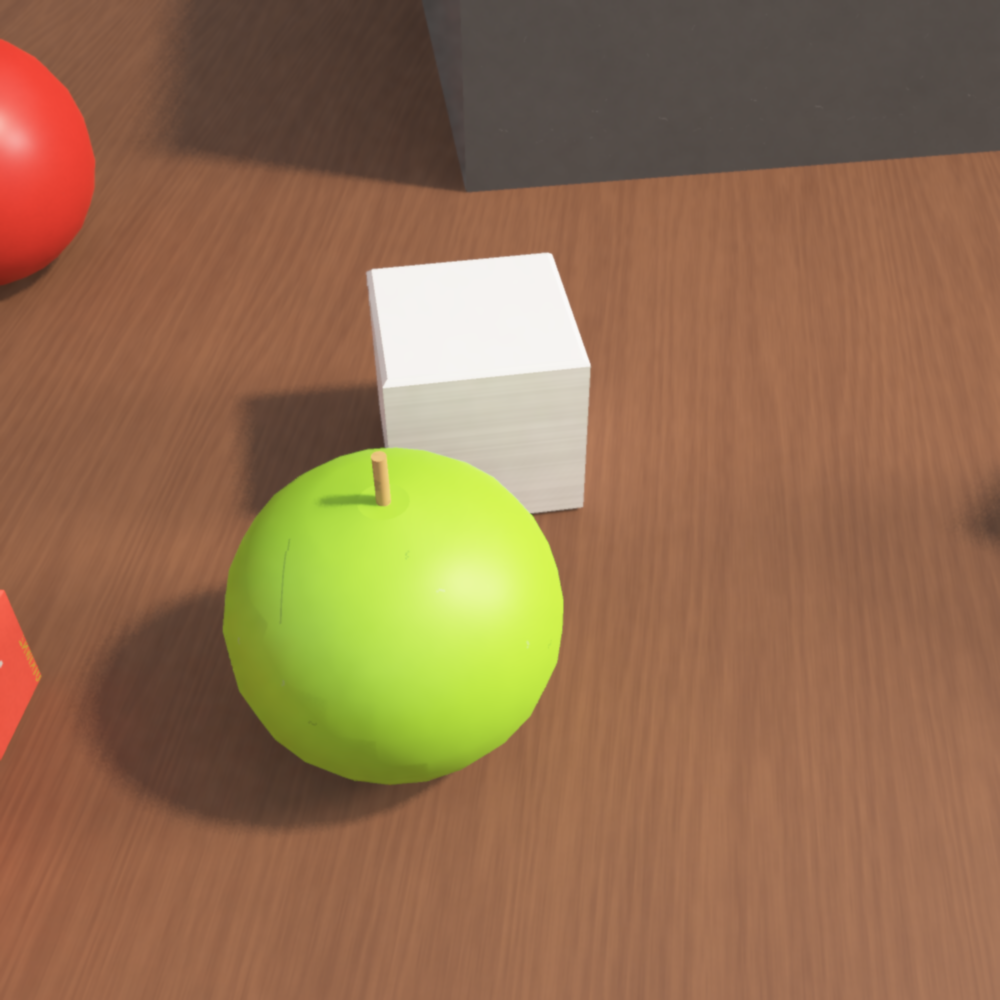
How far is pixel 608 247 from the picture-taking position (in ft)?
1.197

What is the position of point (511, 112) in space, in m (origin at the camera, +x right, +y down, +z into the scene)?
(0.004, -0.119, 0.372)

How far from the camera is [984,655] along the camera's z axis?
0.824 feet

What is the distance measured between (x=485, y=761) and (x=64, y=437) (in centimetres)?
14.3

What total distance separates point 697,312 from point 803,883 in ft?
0.571

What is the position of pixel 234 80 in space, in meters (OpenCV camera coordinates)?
(-0.098, -0.155, 0.450)

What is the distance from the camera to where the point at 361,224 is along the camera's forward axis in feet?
1.233

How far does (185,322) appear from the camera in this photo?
339mm

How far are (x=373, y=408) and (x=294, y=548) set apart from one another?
114 millimetres

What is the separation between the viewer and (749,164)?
39.6 cm

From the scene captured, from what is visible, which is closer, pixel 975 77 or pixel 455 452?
pixel 455 452

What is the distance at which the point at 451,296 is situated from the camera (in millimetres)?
271

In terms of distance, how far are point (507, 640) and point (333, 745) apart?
1.33 inches

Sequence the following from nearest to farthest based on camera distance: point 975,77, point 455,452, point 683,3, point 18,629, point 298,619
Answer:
point 298,619 < point 18,629 < point 455,452 < point 683,3 < point 975,77

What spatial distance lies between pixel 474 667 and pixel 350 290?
180mm

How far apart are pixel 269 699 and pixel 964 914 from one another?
0.125m

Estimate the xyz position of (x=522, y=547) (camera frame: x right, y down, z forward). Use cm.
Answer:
(0.4, 0.8, 20.8)

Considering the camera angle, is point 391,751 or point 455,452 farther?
point 455,452

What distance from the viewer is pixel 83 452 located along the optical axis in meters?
0.300

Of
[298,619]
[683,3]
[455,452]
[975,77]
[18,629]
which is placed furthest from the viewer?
[975,77]

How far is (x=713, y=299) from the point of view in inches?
13.57

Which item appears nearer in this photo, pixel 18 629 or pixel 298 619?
pixel 298 619

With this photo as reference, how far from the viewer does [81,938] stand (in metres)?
0.208
